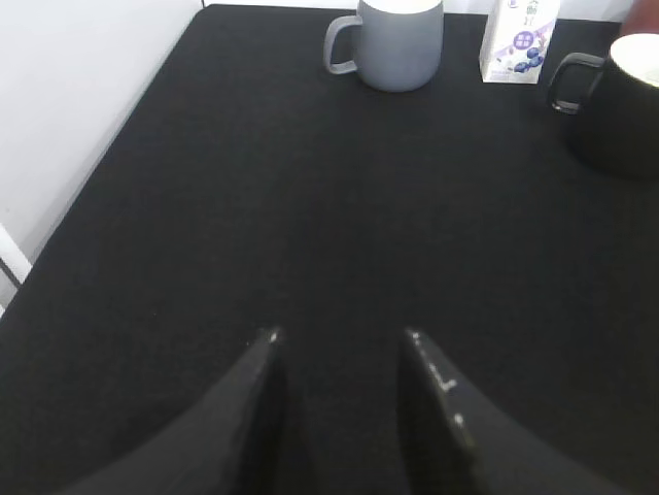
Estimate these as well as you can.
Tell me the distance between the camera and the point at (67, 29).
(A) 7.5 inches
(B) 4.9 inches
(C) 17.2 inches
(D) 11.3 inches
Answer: (C) 17.2 inches
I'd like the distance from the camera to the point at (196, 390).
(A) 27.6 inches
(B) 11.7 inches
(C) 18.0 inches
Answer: (B) 11.7 inches
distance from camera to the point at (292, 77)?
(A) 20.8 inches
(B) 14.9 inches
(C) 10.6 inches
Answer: (A) 20.8 inches
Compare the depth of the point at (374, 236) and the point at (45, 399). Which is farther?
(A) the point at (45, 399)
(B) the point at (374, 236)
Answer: (B) the point at (374, 236)
